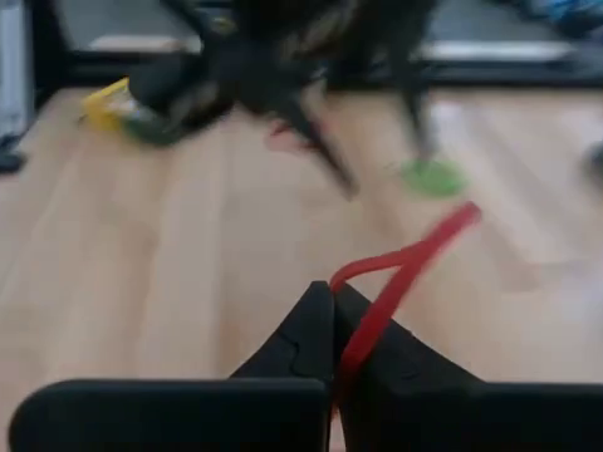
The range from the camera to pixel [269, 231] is 0.311 m.
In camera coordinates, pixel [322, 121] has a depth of 0.446 m.
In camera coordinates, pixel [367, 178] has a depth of 0.370 m.
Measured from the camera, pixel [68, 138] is 0.393 m away.
